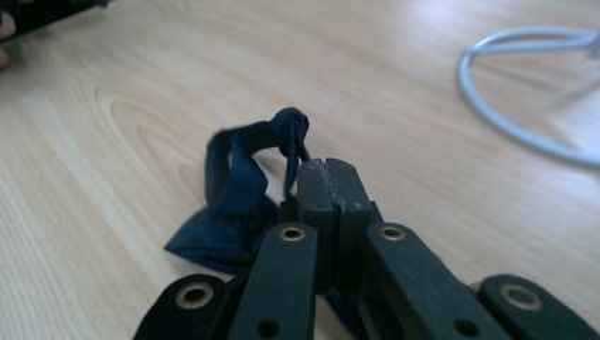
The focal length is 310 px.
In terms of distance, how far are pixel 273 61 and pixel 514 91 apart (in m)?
0.166

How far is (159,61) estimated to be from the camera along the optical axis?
9.82 inches

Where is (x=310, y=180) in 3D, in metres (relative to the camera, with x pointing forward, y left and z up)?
(0.094, -0.004, -0.003)

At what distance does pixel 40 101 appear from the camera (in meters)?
0.228

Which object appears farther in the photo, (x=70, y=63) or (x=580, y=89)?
(x=70, y=63)

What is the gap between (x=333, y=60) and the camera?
23.1 cm

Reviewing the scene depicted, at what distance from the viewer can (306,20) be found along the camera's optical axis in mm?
274

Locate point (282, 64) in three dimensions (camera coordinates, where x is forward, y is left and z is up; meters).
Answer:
(0.233, 0.012, 0.080)

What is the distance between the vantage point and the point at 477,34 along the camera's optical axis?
23.7cm

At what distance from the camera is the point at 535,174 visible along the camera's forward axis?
0.508 ft

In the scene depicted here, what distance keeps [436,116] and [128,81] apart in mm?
223

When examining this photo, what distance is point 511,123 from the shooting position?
0.173 m

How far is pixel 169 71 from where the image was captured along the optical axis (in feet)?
0.784

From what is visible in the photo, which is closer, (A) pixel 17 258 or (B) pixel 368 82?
(A) pixel 17 258

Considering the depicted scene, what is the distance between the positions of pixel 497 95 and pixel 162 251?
214mm

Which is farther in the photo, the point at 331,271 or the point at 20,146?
the point at 20,146

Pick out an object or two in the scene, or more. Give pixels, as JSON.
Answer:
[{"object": "dark blue bow tie", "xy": [238, 194]}, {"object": "base ring", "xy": [504, 125]}]

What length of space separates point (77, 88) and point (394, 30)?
10.03 inches
